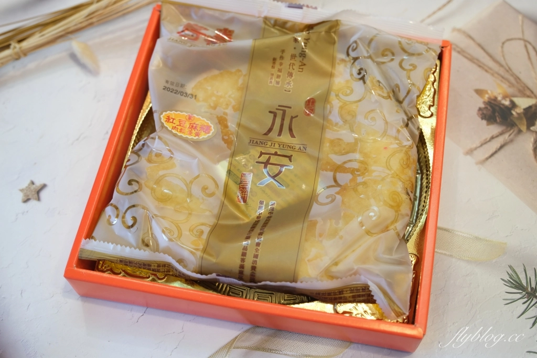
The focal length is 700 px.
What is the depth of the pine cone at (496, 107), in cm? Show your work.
Edges: (478, 107), (515, 107)
Real span: about 3.0 cm
Span in the image = 515 - 478 = 37 px
Depth = focal length * real span / span in the image = 700 * 3.0 / 37 = 56.8 cm
